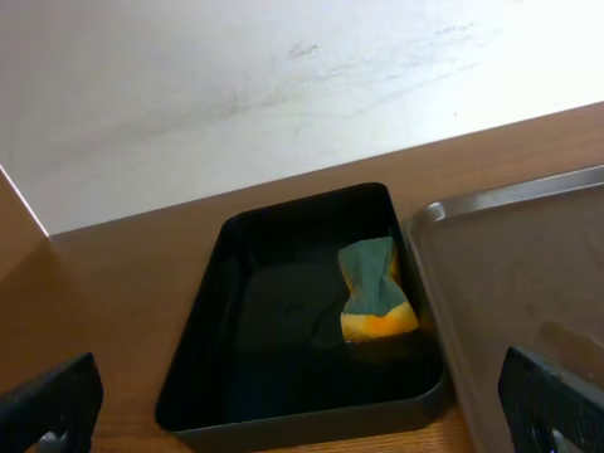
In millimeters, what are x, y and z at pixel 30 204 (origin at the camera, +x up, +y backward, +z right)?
(37, -685, -458)

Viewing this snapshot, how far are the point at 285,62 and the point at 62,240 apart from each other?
1.541 ft

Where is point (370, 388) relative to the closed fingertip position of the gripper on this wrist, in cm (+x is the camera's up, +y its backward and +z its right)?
(-7.7, -18.4, 4.8)

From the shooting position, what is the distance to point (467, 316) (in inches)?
12.11

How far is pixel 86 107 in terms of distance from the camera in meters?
0.59

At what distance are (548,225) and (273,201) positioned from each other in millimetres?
336

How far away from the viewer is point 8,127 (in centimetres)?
61.9

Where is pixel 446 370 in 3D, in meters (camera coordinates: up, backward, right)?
(-0.081, -0.227, 0.081)

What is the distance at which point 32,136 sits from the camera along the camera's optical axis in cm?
62.4

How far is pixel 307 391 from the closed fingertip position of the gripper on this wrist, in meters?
0.21

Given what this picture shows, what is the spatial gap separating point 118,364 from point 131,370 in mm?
21

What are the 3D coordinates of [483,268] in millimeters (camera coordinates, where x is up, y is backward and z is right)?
(-36, -346, 155)

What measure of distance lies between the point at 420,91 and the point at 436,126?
0.06 meters

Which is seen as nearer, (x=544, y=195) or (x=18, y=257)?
(x=544, y=195)

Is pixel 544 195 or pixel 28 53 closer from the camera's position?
pixel 544 195

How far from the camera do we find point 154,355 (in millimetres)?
372

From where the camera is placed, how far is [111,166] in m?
0.64

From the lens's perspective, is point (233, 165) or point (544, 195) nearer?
point (544, 195)

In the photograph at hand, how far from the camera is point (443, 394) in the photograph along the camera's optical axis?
0.739 ft

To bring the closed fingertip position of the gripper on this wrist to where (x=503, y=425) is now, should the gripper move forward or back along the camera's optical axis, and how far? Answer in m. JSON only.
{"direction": "forward", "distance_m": 0.138}

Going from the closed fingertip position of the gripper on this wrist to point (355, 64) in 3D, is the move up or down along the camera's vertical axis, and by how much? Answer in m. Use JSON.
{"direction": "up", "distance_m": 0.249}

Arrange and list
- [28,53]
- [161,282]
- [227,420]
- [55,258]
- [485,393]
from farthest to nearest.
[55,258] > [28,53] > [161,282] > [227,420] > [485,393]

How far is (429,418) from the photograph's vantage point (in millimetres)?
231

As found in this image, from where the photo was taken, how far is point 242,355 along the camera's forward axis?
0.34 meters

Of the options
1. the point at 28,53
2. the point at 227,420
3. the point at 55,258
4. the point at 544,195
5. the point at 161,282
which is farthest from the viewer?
the point at 55,258

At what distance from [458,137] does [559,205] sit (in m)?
0.22

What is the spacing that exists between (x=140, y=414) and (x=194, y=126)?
1.343ft
